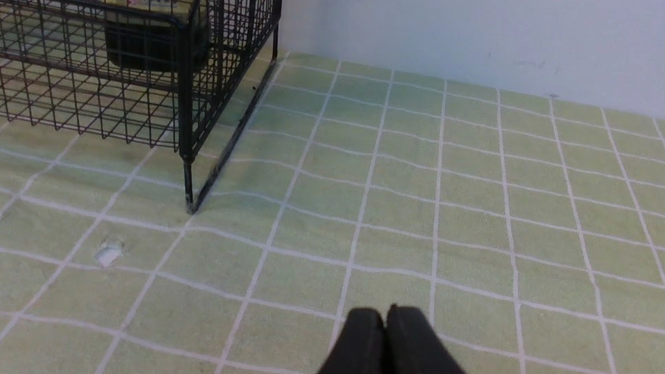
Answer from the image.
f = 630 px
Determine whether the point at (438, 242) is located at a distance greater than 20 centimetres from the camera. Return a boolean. true
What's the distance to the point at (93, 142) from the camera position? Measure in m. 0.439
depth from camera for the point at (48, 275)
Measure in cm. 33.6
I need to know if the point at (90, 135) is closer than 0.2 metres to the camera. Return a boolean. false
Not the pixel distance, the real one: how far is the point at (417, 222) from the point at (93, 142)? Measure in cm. 22.7
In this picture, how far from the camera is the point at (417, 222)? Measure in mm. 410
